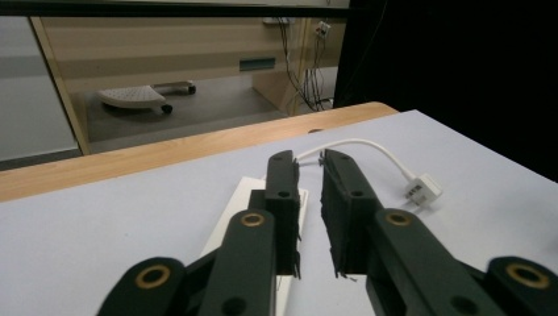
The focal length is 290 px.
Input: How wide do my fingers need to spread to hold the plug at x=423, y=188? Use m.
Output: 0.034
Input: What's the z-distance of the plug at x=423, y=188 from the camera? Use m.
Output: 0.359
